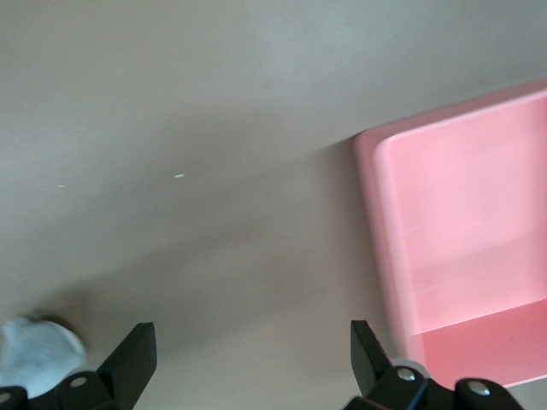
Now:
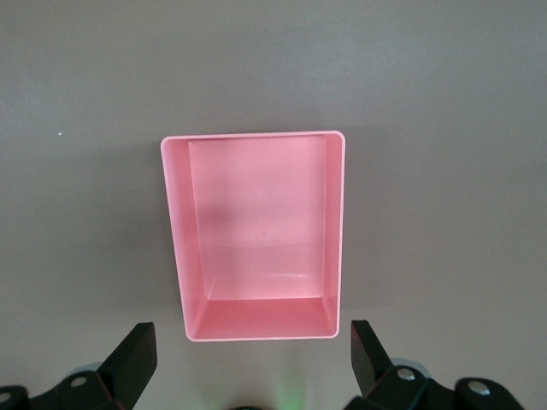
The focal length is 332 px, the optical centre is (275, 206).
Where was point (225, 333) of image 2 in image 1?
hidden
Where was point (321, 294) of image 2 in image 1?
[543, 295]
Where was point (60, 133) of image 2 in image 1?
[179, 175]
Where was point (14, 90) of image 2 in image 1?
[108, 135]
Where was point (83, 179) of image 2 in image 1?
[219, 231]
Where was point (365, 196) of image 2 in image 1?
out of view
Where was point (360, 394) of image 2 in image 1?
on the gripper
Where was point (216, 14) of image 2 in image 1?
out of view
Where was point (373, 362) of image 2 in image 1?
on the gripper
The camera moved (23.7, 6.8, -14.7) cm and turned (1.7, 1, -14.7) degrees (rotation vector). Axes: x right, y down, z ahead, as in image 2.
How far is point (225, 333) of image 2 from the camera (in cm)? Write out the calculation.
In image 1: hidden, so can't triangulate
Estimated depth ~ 53.4 cm
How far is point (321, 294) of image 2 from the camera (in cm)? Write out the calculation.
In image 1: (543, 295)
Lens distortion: small
Corrected for the turn = (543, 295) rotated by (-1.7, -1, 14.7) degrees = (504, 369)
Parallax in x = 504 - 321 = 183 px
Pixels from centre = 504 - 275 = 229 px
Depth = (focal length * move right - pixels from centre * move ahead) / parallax = (332 * 23.7 - 229 * (-14.7)) / 183 = (7868.4 - (-3366.3)) / 183 = 11234.7 / 183 = 61.4 cm
